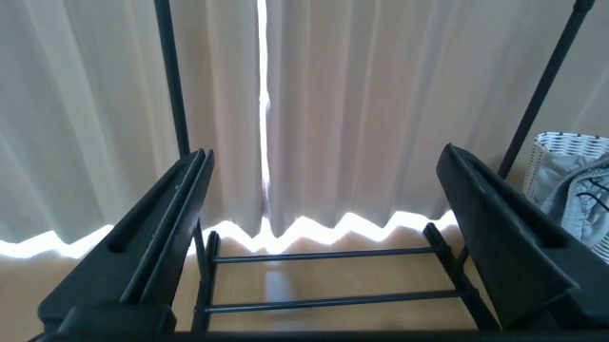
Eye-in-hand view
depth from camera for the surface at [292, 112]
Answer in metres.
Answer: 0.82 metres
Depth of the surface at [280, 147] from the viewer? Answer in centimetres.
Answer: 85 centimetres
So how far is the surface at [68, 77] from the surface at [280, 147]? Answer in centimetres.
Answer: 52 centimetres
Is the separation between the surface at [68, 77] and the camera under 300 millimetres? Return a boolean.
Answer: false
